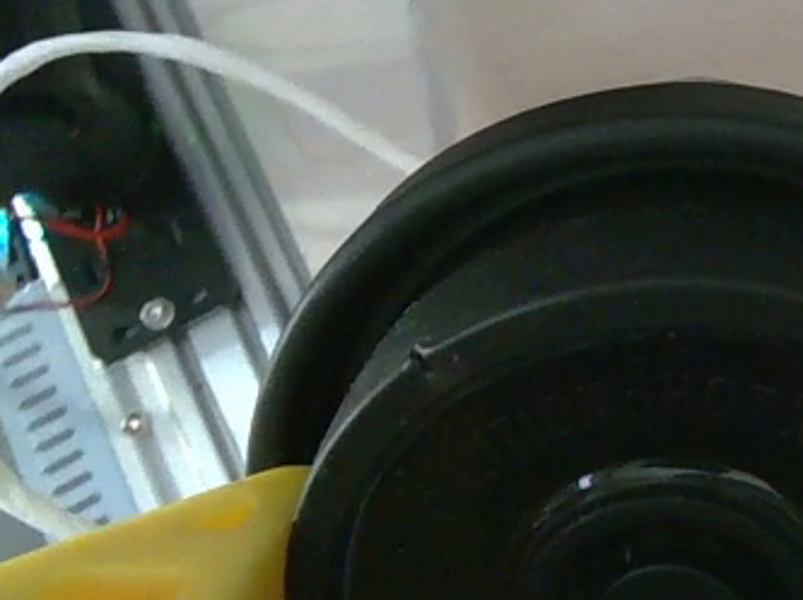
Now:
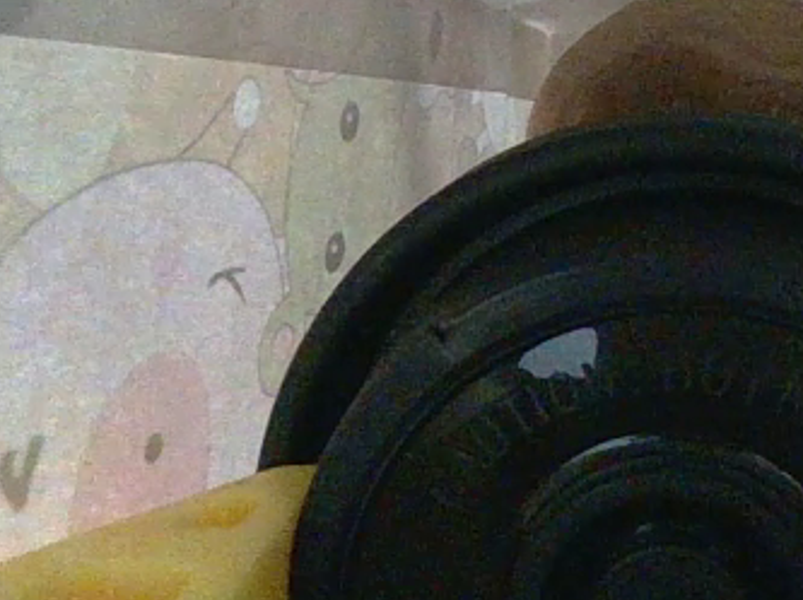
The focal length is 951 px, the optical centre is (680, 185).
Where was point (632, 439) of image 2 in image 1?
moved
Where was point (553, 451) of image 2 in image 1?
moved
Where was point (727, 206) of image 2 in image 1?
moved
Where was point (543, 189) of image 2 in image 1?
moved
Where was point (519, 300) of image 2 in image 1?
moved
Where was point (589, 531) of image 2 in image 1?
moved
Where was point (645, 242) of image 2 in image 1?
moved
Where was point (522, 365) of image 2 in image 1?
moved
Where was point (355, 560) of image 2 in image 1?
on the gripper
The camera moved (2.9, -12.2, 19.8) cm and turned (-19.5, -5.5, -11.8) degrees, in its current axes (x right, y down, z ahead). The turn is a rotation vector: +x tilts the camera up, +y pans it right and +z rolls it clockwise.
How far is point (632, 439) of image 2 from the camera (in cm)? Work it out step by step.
Match in image 1: it moved, so can't triangulate
Estimated depth ≈ 7.3 cm
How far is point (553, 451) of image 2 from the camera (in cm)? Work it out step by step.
Match in image 1: it moved, so can't triangulate
Estimated depth ≈ 7.4 cm
